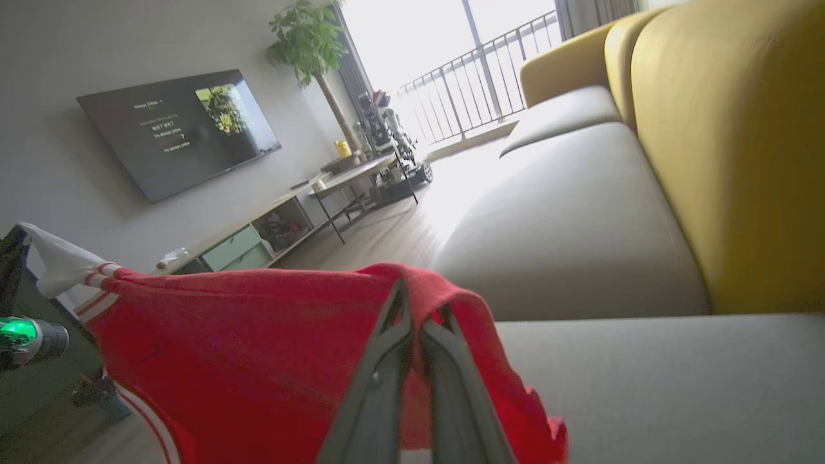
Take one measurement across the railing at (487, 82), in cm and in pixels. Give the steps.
Actual size: about 78.7 cm
Edge pixels: (471, 51), (504, 116)
Size in the image = sqrt((504 - 471)^2 + (116 - 51)^2) = 73 px
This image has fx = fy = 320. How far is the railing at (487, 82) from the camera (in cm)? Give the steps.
Depth = focal length * actual size / size in the image = 320 * 78.7 / 73 = 345.0 cm
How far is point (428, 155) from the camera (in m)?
4.039
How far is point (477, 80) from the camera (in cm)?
355.8
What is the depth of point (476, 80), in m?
3.564
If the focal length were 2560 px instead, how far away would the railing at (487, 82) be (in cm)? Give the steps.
Depth = focal length * actual size / size in the image = 2560 * 78.7 / 73 = 2759.9 cm
